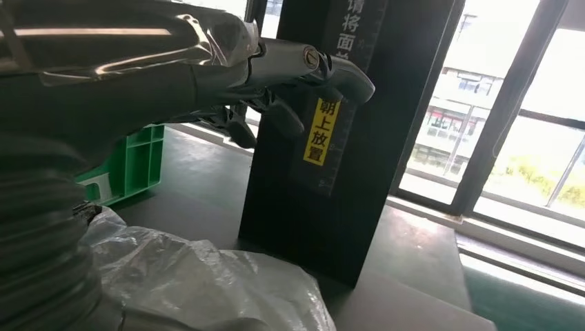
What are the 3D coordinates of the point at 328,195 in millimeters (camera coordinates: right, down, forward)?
(34, 27, 294)

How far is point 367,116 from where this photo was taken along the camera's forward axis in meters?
0.268

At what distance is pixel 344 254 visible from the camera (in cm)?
29.8

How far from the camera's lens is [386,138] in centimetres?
26.4

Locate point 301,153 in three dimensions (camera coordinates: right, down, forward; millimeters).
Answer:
(8, -15, 298)

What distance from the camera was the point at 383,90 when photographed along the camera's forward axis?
0.849 ft

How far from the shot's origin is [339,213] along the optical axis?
29.3cm

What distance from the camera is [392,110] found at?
0.849ft

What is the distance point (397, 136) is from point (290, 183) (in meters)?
0.115

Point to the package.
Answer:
[201, 283]

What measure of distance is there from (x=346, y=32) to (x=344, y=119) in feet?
0.251

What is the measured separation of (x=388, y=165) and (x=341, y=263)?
0.111 meters

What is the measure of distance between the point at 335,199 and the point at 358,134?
6.7 cm

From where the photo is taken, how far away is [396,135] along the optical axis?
261 mm

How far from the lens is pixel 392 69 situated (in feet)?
0.831
